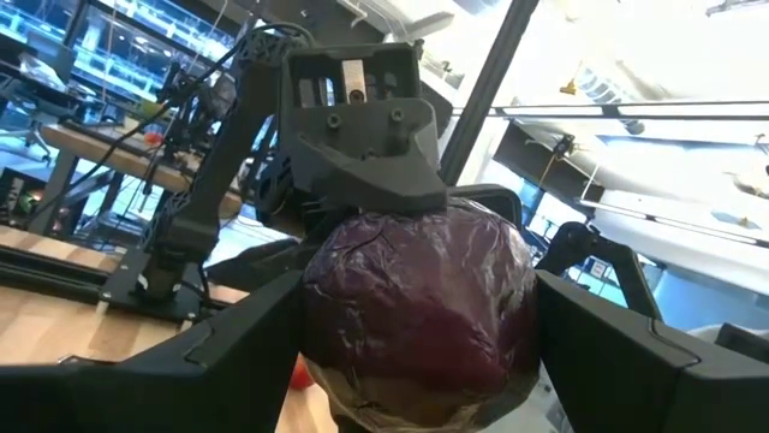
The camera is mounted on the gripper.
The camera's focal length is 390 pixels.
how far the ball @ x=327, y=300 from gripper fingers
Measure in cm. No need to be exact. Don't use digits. Three centimetres.
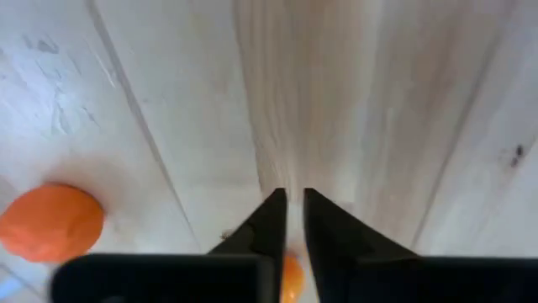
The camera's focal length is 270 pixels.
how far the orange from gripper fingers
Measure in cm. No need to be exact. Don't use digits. Twelve centimetres.
